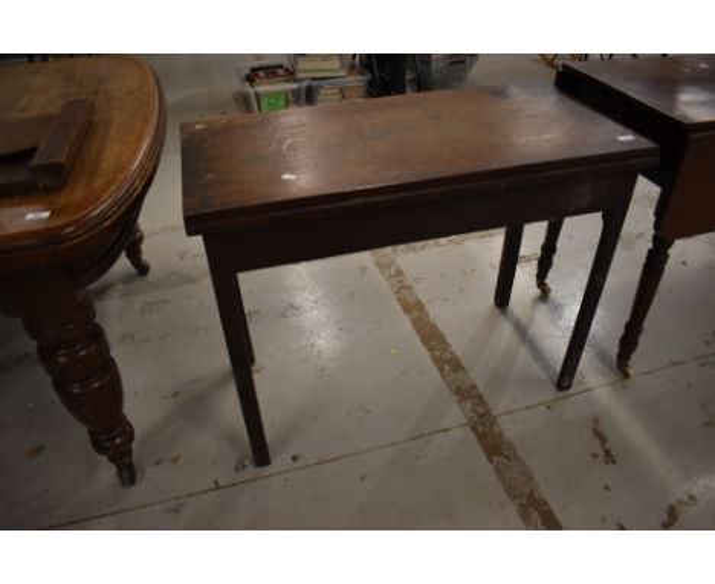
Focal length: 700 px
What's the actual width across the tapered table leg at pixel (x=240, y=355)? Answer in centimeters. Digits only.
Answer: 4.6
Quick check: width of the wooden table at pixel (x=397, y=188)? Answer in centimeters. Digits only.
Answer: 90.6
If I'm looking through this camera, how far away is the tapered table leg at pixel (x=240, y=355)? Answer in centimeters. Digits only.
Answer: 139.9
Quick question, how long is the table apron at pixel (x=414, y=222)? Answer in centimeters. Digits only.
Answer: 81.9
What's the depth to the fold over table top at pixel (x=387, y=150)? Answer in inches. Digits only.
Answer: 54.1
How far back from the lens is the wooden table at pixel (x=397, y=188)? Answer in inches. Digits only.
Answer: 49.4
